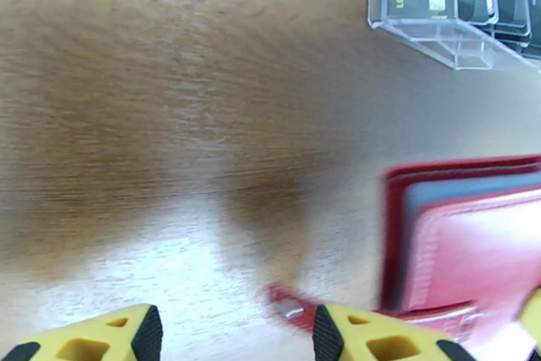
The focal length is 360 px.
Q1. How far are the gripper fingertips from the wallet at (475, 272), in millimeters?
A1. Distance is 71 mm.

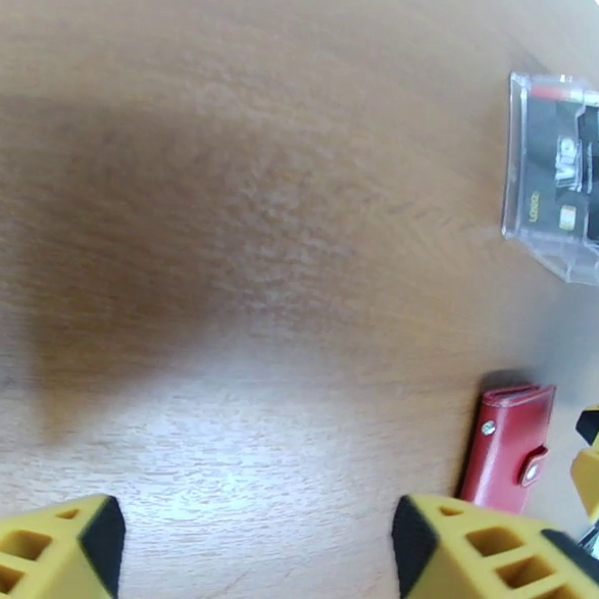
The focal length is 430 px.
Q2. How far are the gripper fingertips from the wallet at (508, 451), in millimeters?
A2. Distance is 169 mm.

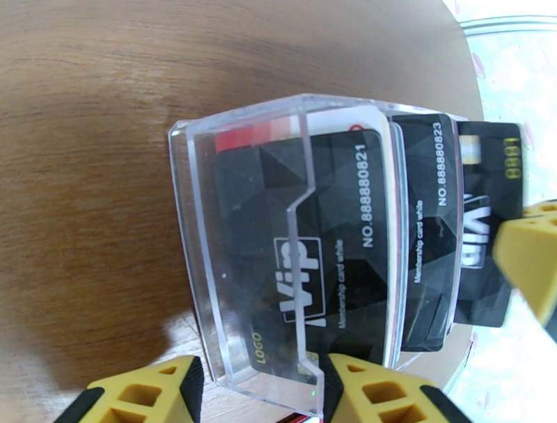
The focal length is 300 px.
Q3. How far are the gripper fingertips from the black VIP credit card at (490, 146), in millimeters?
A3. Distance is 116 mm.

